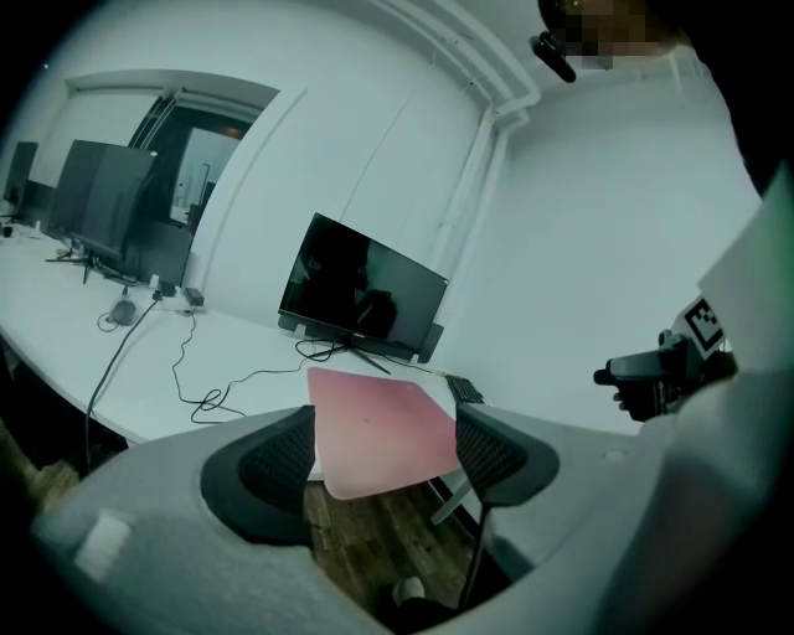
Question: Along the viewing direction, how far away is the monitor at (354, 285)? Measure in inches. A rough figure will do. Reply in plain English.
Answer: From where the picture was taken, the monitor at (354, 285) is about 27 inches away.

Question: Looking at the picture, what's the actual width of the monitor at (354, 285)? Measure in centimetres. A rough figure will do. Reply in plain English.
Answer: Width-wise, the monitor at (354, 285) comes in at 37 centimetres.

